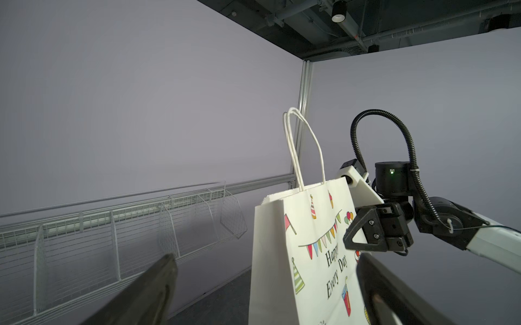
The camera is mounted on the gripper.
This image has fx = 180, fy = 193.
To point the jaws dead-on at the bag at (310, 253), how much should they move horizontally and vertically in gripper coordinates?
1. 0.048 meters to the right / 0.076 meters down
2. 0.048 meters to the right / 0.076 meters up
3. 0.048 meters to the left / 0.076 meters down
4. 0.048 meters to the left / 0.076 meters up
1
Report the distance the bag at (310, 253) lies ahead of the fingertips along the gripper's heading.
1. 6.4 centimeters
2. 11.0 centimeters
1
